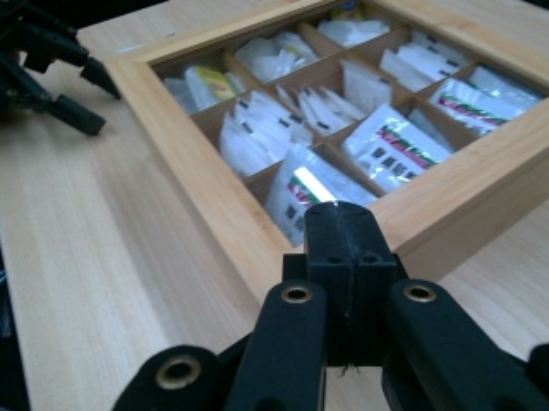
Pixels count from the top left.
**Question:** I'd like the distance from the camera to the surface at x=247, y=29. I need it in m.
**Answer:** About 0.284 meters

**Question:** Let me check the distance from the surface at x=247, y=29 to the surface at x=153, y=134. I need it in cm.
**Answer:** About 13.1 centimeters

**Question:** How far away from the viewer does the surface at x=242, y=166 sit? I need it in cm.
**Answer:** About 21.8 centimeters

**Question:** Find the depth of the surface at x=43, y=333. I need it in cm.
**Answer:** About 23.9 centimeters

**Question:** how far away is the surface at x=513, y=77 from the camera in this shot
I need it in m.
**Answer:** About 0.225 meters

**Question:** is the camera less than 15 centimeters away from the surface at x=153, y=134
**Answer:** No

